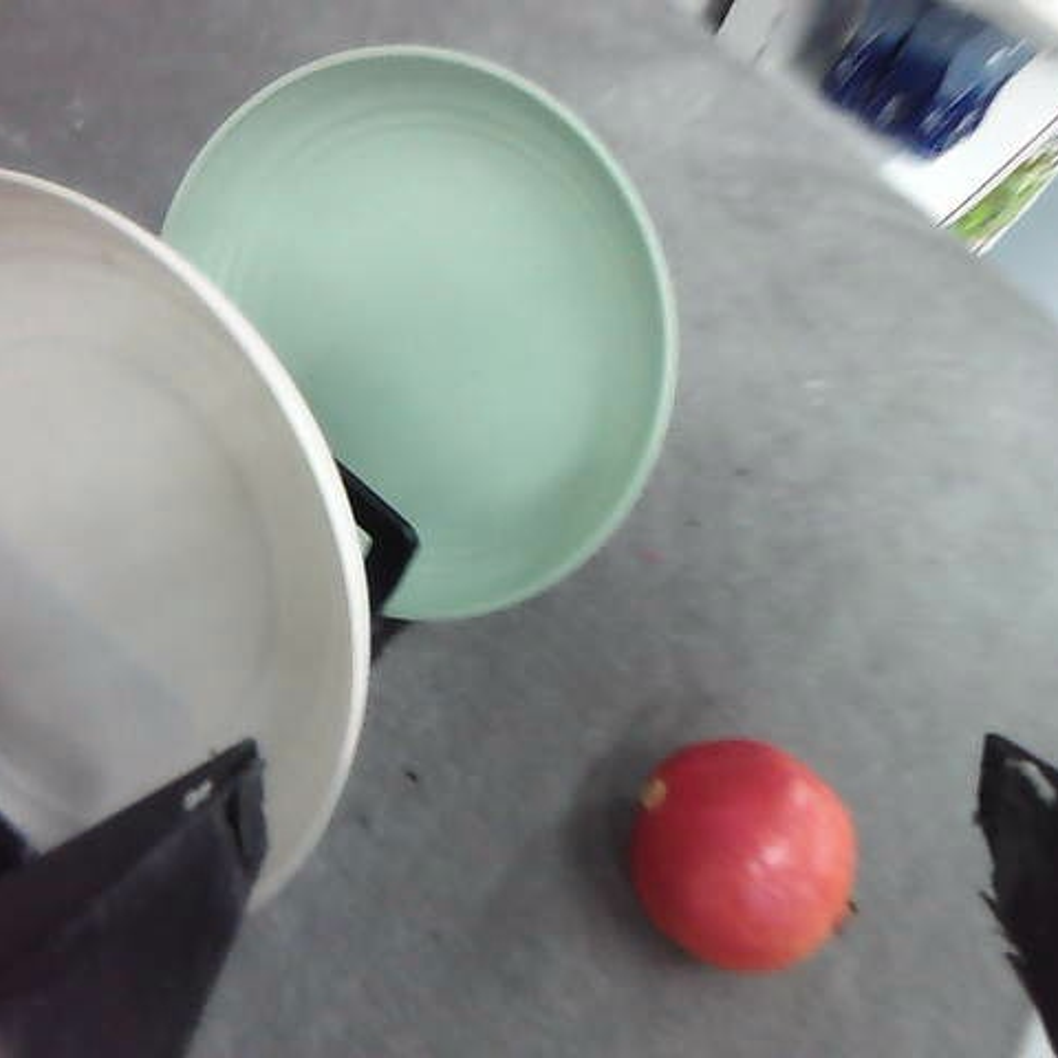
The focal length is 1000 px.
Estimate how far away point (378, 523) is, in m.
0.36
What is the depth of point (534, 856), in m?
0.39
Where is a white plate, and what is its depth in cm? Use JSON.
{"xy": [133, 585], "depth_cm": 29.2}
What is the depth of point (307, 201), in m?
0.39
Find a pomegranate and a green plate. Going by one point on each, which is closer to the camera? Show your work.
Pomegranate: at (743, 843), depth ≈ 35.2 cm
Green plate: at (435, 243), depth ≈ 38.9 cm
Depths: 35.2 < 38.9
Closer to the camera: pomegranate
